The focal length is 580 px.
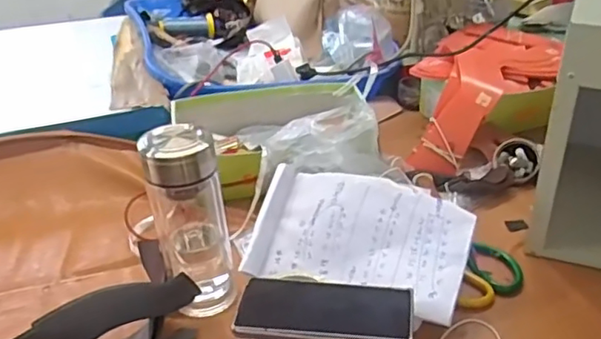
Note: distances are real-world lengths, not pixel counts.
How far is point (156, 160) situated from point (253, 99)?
1.367ft

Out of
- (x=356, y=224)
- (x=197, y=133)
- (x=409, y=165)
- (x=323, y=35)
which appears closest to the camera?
(x=197, y=133)

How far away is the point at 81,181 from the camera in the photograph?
886mm

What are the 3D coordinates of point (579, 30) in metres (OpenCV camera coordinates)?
(0.276, -0.136, 0.560)

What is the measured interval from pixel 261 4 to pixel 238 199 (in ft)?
2.45

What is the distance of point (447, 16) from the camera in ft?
4.16

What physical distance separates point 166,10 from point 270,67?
0.44m

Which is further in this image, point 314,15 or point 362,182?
point 314,15

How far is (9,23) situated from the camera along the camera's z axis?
229.1 centimetres

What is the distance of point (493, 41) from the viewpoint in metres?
1.08

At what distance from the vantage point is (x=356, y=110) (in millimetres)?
757

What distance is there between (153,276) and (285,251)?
0.14 m

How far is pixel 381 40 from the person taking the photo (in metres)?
1.12

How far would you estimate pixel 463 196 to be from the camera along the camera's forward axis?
2.547 feet

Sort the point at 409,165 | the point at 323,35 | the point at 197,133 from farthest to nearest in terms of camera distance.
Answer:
1. the point at 323,35
2. the point at 409,165
3. the point at 197,133

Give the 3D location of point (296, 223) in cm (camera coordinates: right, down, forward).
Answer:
(-0.2, 6.2, 65.6)

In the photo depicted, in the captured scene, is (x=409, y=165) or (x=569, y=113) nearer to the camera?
(x=569, y=113)

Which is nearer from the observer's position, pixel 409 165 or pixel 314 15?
pixel 409 165

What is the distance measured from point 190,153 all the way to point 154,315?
0.540 ft

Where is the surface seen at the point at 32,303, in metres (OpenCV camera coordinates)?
(-0.291, 0.150, 0.665)

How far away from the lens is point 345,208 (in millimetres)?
645

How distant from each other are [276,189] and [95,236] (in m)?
0.28

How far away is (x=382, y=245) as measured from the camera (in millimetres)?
619
